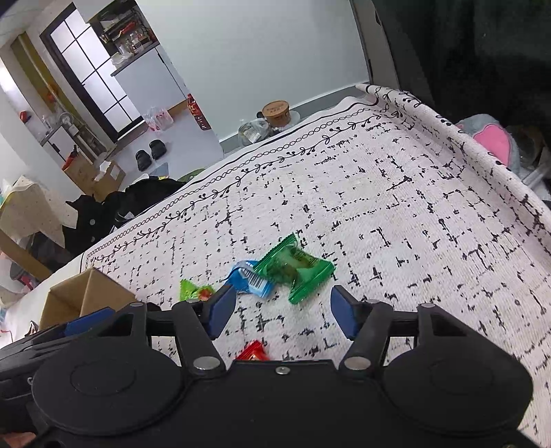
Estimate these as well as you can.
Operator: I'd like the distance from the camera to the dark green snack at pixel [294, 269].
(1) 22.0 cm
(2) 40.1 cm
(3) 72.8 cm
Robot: (1)
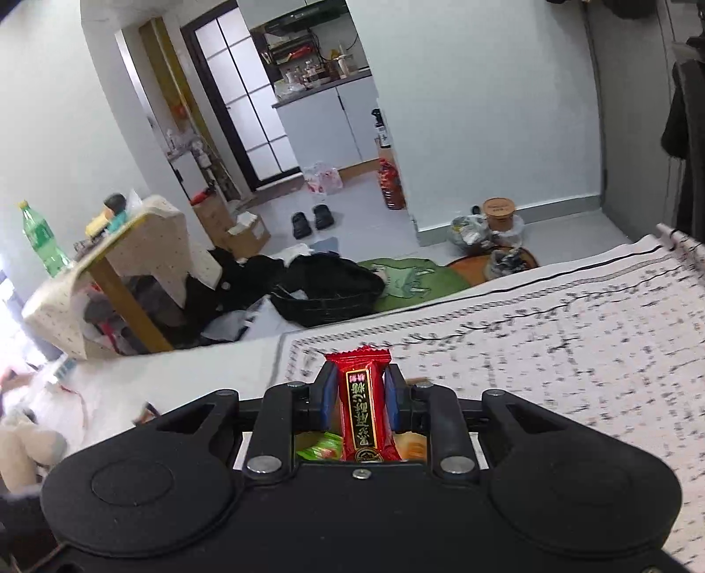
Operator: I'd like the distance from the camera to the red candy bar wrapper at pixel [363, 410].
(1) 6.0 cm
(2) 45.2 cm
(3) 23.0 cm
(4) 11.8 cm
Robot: (4)
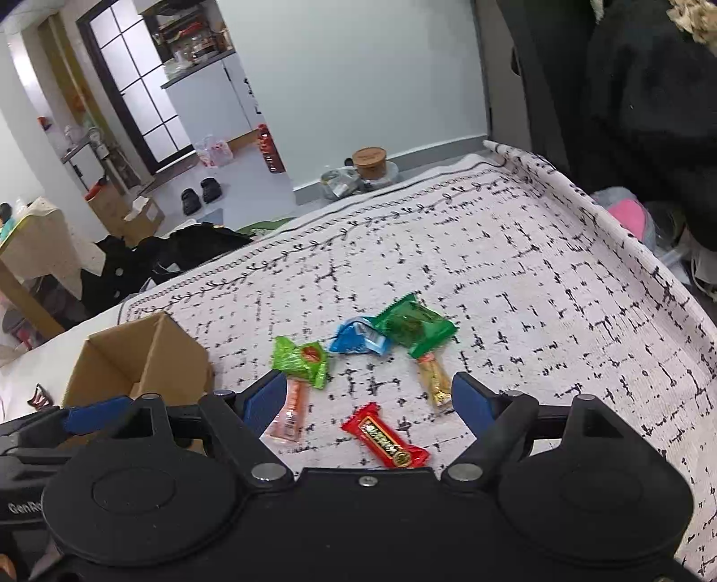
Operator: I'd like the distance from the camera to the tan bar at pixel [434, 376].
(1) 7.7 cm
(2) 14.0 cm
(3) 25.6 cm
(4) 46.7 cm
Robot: (3)
